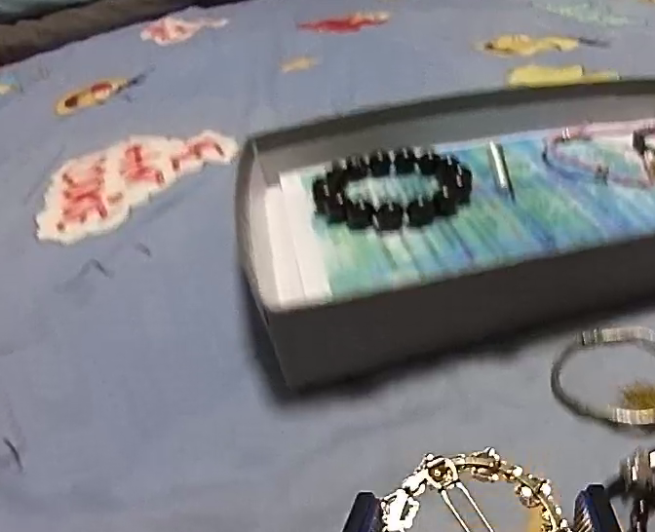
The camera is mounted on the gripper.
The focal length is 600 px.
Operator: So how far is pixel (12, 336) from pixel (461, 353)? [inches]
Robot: approx 8.8 inches
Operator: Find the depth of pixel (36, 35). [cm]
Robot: Somewhere near 100.0 centimeters.
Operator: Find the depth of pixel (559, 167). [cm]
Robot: Maybe 33.2 centimeters.
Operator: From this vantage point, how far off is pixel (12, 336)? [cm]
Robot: Depth: 27.8 centimeters.
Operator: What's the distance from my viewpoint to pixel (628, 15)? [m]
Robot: That's 0.743 meters.
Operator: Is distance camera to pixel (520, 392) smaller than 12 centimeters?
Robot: no
